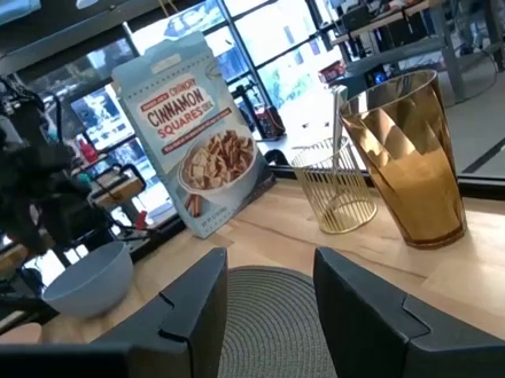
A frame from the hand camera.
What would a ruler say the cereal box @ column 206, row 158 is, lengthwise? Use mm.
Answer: 320 mm
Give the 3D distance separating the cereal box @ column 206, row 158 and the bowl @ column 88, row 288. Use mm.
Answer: 289 mm
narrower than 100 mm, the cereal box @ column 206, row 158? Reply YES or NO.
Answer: NO
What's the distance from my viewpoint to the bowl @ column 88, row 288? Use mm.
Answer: 539 mm
